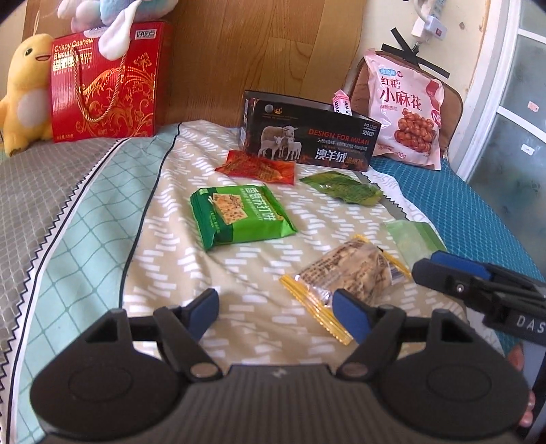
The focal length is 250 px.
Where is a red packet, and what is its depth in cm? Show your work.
Position in the image: (257, 167)
Edge pixels: (225, 161), (295, 173)
Apparent size = sqrt((295 - 225)^2 + (173 - 161)^2) = 71 px
Real size: about 8.6 cm
Distance = focal length * real size / apparent size = 250 * 8.6 / 71 = 30.3 cm
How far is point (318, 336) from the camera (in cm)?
14.5
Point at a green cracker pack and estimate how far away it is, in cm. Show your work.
Position in the image: (241, 213)
Edge pixels: (196, 220), (281, 206)
Apparent size = sqrt((281 - 196)^2 + (220 - 206)^2) = 86 px
Real size: about 7.4 cm
Distance = focal length * real size / apparent size = 250 * 7.4 / 86 = 21.5 cm
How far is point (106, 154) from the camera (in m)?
0.263
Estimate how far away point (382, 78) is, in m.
0.406
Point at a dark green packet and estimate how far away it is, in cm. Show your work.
Position in the image: (343, 188)
Edge pixels: (308, 175), (379, 200)
Apparent size = sqrt((379 - 308)^2 + (200 - 175)^2) = 75 px
Real size: about 9.5 cm
Distance = focal length * real size / apparent size = 250 * 9.5 / 75 = 31.7 cm
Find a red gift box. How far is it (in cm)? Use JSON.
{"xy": [105, 82], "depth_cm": 27.1}
